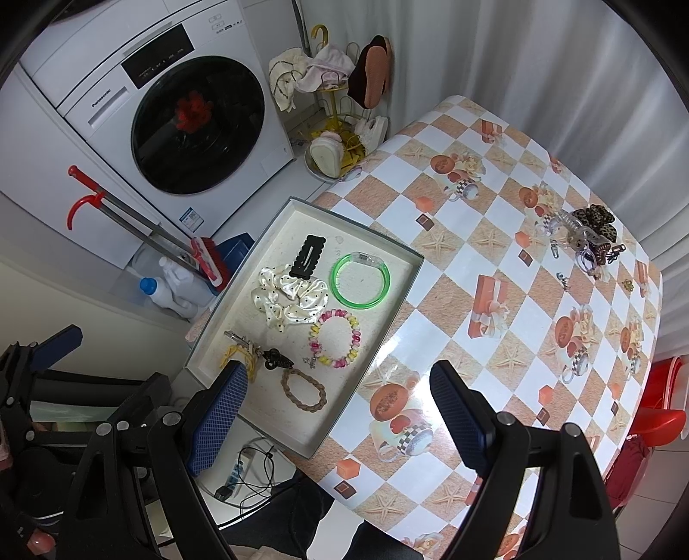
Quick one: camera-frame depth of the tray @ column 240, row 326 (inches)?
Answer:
13.9 inches
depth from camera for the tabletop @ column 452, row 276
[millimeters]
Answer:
349 millimeters
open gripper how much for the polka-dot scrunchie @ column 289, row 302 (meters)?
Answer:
0.088 meters
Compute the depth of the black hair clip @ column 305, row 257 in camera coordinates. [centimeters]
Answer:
35.3 centimeters
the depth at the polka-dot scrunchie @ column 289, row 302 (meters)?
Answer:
0.340 meters
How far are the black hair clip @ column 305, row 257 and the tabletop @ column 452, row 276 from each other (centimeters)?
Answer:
20.6 centimeters
